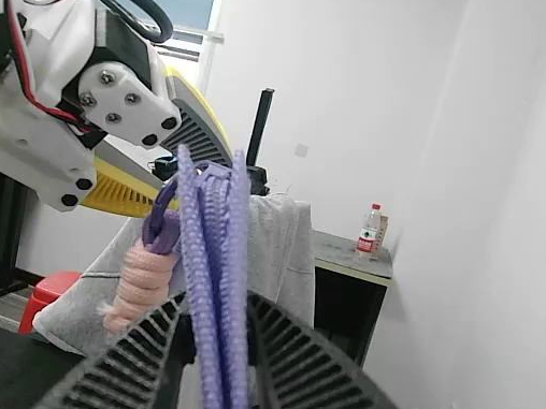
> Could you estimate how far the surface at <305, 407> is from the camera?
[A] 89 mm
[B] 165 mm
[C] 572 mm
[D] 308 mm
[A]
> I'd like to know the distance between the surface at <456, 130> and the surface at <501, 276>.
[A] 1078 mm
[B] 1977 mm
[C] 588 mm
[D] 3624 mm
[C]
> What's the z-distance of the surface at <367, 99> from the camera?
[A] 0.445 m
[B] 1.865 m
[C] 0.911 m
[B]
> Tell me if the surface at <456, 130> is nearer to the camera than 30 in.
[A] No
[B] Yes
[A]
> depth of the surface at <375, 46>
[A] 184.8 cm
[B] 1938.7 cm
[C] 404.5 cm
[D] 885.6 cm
[A]
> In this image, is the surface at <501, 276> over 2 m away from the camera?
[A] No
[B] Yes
[A]
